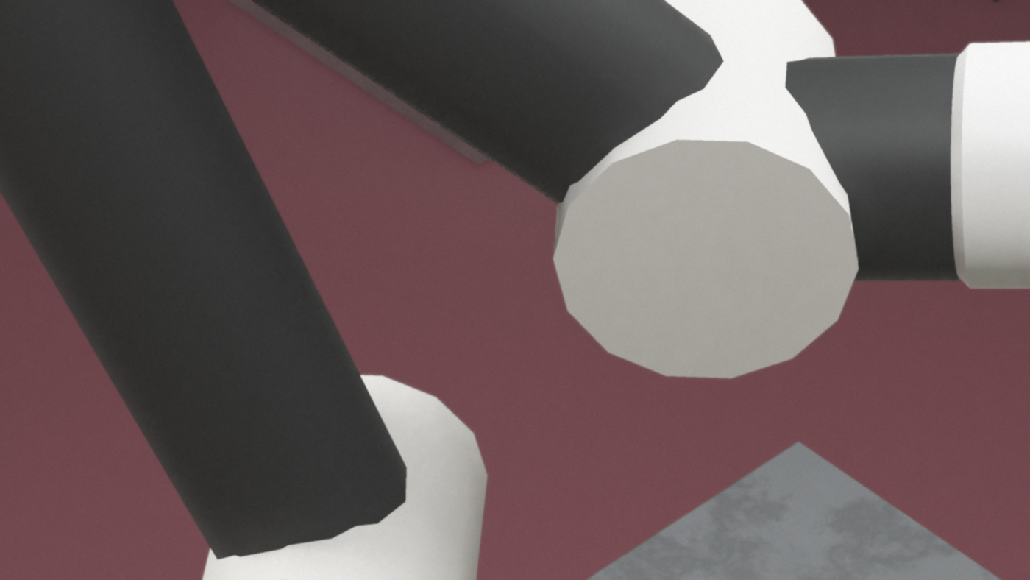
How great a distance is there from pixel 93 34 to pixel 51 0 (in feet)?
0.045

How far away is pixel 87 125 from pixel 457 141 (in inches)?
74.60

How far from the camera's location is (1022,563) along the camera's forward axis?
1920mm

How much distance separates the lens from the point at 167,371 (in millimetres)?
564

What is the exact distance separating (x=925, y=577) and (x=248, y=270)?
398mm

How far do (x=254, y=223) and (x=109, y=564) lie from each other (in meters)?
1.410

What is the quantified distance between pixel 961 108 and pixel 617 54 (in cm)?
9.0

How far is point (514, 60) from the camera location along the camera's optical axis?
54.0 centimetres

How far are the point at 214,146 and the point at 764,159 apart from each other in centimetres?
13.9

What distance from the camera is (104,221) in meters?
0.535

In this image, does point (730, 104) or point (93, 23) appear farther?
point (730, 104)

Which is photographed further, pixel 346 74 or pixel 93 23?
pixel 346 74

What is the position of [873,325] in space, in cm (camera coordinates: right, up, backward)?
(36.0, -3.6, -218.3)

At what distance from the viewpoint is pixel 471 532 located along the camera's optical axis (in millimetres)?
648

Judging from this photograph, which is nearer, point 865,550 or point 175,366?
point 175,366

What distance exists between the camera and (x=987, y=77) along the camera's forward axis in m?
0.562

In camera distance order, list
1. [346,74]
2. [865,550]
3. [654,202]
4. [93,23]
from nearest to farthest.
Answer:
[93,23] → [654,202] → [865,550] → [346,74]

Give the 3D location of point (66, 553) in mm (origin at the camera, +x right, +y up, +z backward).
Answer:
(-397, -233, -1927)

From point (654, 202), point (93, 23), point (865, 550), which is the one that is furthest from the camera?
point (865, 550)

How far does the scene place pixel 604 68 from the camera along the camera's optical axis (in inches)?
21.67

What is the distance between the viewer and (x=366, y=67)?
545 millimetres

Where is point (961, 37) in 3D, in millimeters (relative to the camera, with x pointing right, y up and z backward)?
(537, 304, -2619)

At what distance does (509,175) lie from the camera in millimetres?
2388
